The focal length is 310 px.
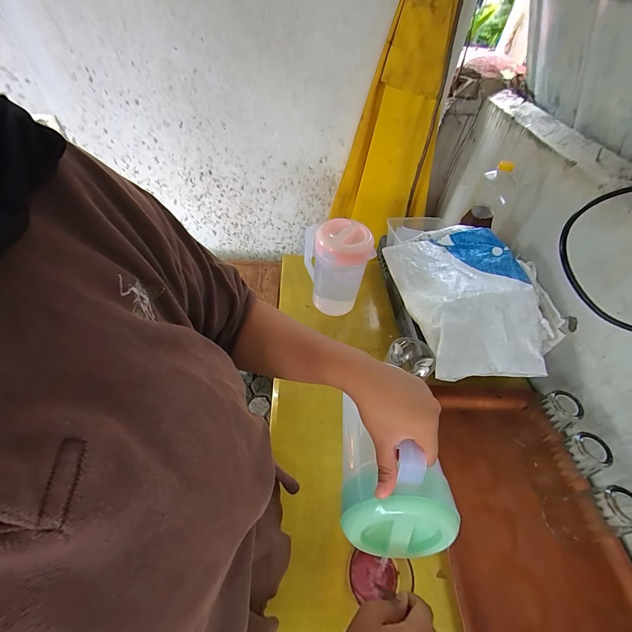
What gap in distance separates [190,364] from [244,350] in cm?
16.4

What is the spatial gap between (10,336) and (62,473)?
0.066 m

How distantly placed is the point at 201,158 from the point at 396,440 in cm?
112.8

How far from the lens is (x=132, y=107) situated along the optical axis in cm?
94.1

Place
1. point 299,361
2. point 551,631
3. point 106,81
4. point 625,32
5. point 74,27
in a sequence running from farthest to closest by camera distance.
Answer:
point 106,81 → point 74,27 → point 625,32 → point 551,631 → point 299,361

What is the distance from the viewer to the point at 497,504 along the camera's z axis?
544mm

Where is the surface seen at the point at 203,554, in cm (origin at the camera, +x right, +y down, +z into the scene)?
(-6.6, 14.1, 18.0)

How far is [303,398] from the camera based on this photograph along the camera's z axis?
0.652 meters

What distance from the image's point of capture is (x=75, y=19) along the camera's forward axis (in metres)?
0.777

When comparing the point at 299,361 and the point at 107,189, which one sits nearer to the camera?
the point at 107,189

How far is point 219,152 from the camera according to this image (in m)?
1.056

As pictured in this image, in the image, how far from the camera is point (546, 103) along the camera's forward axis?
0.815 metres

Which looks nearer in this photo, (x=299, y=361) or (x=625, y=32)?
(x=299, y=361)

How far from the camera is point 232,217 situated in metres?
1.267

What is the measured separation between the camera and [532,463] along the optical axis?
0.581m

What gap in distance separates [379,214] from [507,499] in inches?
36.54

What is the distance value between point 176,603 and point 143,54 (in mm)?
1169

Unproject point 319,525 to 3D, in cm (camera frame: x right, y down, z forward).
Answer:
(0.7, 34.7, 50.7)

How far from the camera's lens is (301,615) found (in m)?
0.431

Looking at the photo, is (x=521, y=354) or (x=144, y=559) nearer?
(x=144, y=559)

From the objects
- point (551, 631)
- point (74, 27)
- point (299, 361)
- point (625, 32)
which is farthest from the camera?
point (74, 27)

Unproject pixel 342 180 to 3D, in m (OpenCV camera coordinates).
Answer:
(0.095, -0.488, 1.098)

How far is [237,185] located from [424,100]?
68.2 centimetres
